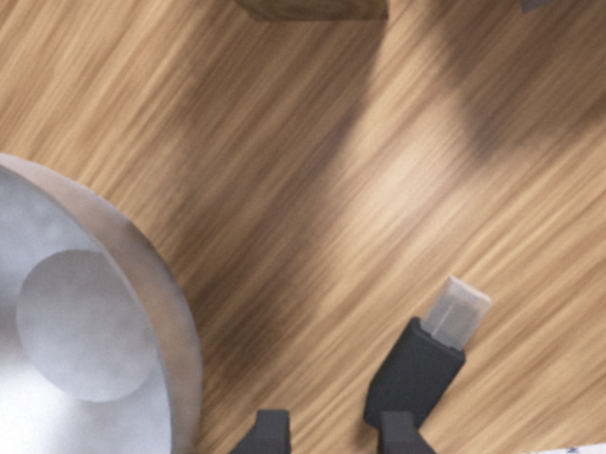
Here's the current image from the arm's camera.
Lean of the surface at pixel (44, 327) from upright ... 90°
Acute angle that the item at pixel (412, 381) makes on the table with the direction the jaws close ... 61°
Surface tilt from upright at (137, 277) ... 1°
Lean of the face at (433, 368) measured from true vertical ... 90°
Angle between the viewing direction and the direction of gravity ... 14°
